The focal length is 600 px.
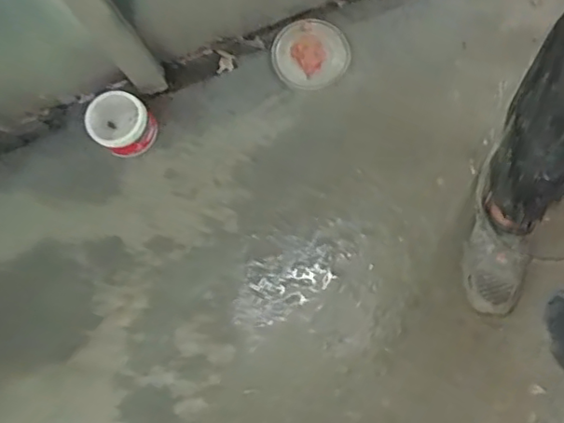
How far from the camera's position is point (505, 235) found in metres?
1.013

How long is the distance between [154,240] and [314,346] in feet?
1.151

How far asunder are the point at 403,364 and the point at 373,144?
0.419m

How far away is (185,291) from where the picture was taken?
1.137 m

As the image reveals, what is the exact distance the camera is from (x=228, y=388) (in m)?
1.126

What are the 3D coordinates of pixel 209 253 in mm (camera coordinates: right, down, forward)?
(-125, 76, 1149)

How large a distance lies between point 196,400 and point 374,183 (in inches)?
19.71

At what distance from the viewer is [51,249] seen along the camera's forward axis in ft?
4.104

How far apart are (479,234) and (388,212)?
17.8 cm

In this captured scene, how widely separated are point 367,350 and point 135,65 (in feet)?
2.109

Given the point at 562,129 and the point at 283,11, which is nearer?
the point at 562,129

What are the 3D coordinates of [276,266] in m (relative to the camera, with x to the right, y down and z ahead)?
(-0.005, 0.100, 1.136)

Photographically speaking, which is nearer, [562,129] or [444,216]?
[562,129]

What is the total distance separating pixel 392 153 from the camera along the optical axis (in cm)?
116.4

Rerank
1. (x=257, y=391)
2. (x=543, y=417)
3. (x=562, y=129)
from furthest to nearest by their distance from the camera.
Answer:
(x=257, y=391), (x=543, y=417), (x=562, y=129)

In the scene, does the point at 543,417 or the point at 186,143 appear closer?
the point at 543,417

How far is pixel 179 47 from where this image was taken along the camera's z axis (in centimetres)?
120.4

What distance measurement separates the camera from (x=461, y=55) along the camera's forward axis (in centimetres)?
117.6

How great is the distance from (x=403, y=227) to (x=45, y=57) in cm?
67.7

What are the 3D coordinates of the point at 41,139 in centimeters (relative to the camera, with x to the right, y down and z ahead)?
(-43.2, -13.6, 122.0)

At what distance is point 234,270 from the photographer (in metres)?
1.144

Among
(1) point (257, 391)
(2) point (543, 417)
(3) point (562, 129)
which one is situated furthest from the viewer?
(1) point (257, 391)

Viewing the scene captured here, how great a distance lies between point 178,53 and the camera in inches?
47.78
